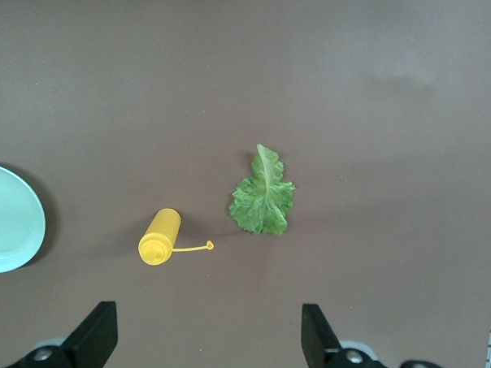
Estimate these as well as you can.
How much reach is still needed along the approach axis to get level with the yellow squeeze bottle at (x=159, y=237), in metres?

Still 0.273 metres.

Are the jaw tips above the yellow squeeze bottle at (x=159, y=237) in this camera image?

No.

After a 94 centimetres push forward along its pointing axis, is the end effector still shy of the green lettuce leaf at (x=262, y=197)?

No.

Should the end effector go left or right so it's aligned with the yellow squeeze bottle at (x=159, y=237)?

Left.

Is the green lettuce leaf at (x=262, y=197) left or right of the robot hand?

From what I can see, right.

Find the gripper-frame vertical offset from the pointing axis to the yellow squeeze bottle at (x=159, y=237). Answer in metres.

It's 0.030 metres down in the gripper's frame.

